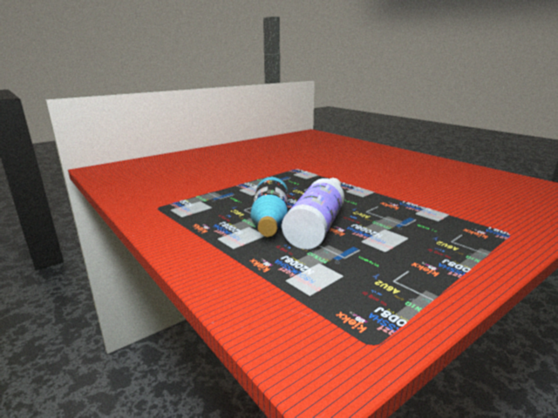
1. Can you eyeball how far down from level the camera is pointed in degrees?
around 23 degrees
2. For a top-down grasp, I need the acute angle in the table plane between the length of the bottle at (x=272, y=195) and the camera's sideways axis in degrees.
around 88 degrees
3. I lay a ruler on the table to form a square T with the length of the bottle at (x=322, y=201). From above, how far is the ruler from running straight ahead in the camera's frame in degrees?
around 70 degrees
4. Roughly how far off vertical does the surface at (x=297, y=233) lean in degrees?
around 0 degrees
